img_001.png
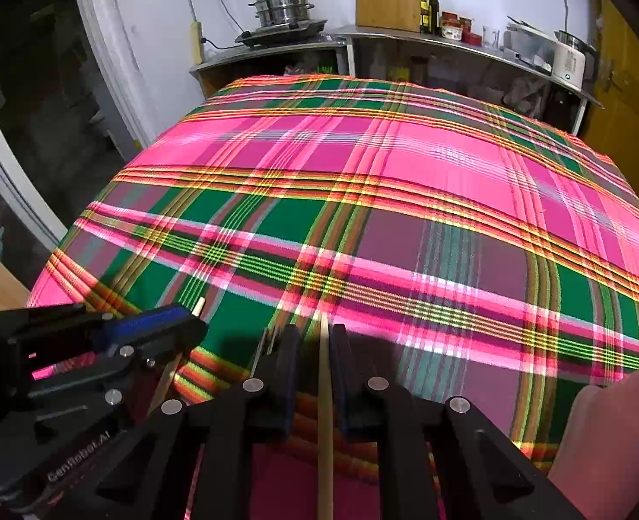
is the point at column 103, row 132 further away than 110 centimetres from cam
yes
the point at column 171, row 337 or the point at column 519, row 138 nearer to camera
the point at column 171, row 337
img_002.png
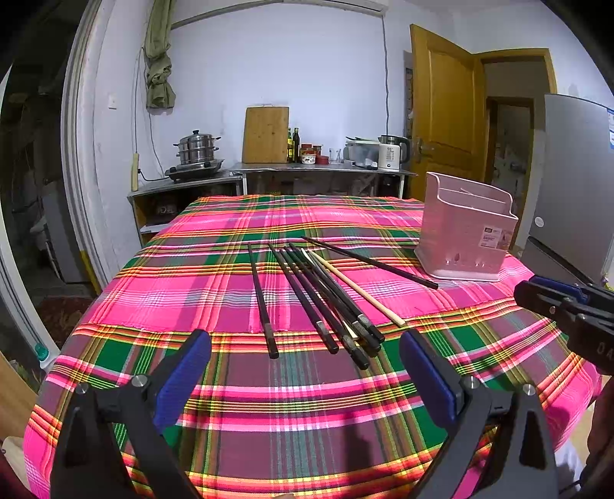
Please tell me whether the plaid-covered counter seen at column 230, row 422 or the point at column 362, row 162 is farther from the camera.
the point at column 362, row 162
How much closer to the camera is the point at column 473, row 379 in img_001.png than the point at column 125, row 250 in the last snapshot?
102.4 centimetres
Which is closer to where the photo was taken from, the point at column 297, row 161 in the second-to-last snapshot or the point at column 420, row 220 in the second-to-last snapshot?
the point at column 420, row 220 in the second-to-last snapshot
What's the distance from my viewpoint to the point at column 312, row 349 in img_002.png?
approx. 20.0 centimetres
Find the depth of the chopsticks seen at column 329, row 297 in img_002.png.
approx. 26.2 centimetres
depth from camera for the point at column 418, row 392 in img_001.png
approx. 10.2 centimetres
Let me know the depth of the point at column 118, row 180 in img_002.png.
approx. 96.3 centimetres
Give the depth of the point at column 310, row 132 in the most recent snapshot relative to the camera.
approx. 156.0 centimetres
